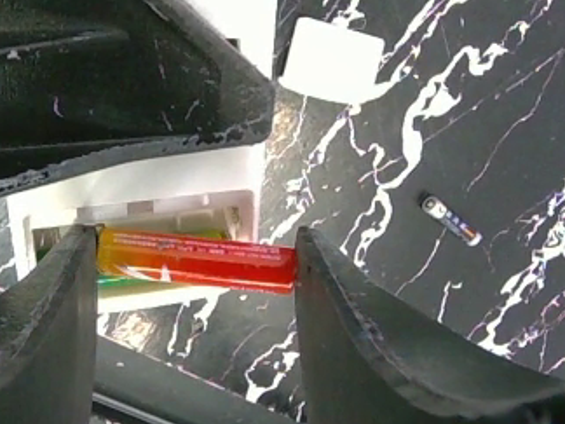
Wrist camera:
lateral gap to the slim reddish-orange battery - left 1 centimetre
